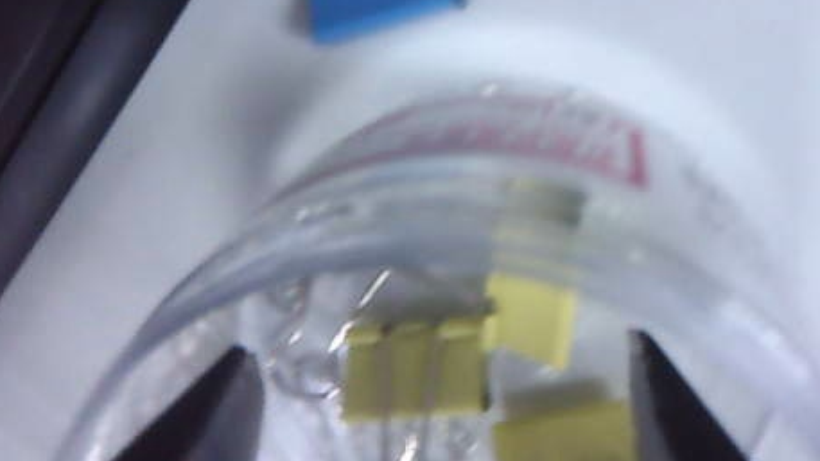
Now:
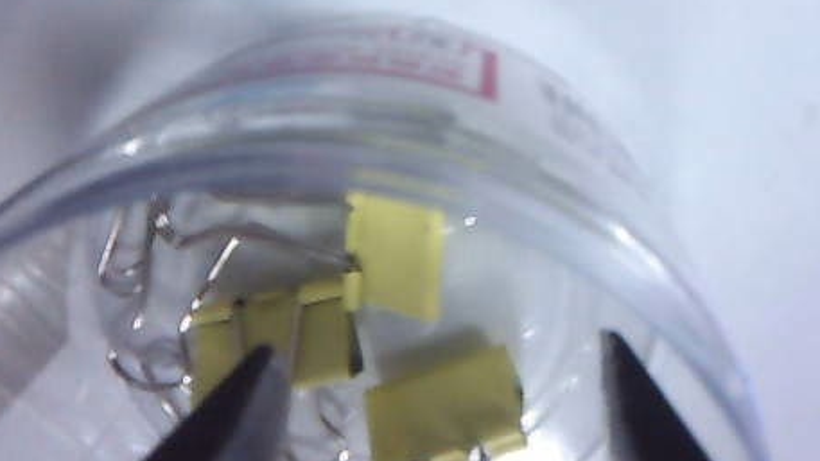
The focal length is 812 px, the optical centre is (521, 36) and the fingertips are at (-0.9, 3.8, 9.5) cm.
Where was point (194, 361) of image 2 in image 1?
[342, 376]
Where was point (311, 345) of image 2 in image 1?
[447, 377]
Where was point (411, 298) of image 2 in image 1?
[542, 345]
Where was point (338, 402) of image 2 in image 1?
[465, 432]
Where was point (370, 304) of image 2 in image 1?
[504, 346]
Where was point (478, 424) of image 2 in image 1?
out of view
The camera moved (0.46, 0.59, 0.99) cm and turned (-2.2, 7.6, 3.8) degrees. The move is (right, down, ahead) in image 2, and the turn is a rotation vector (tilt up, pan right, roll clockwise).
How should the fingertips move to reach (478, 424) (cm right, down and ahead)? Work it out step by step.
In image 1: out of view, so can't triangulate
Estimated depth ≈ 13.3 cm
Right of the camera = (x - centre x) * depth / focal length = (478 - 521) * 13.3 / 812 = -0.7 cm
Down from the camera = (y - centre y) * depth / focal length = (424 - 36) * 13.3 / 812 = 6.4 cm
From the fingertips = (right, down, depth) - fingertips = (-0.7, 6.4, 13.3) - (-0.9, 3.8, 9.5) = (0.2, 2.6, 3.8) cm
Between the fingers? no
